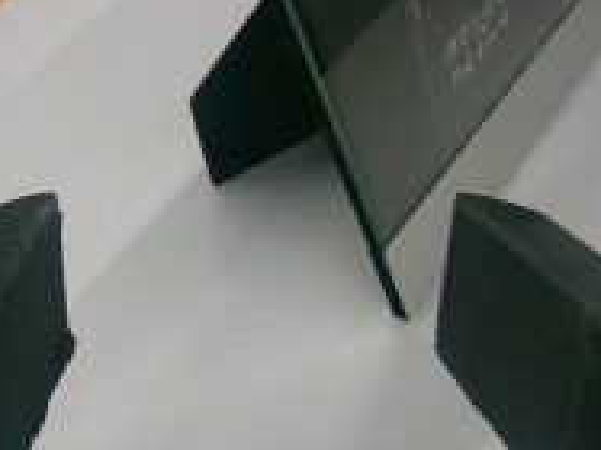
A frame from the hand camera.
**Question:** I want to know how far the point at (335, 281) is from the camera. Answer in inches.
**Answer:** roughly 8.9 in

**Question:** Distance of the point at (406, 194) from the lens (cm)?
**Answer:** roughly 19.6 cm

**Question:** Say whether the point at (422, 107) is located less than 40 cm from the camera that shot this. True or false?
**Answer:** true

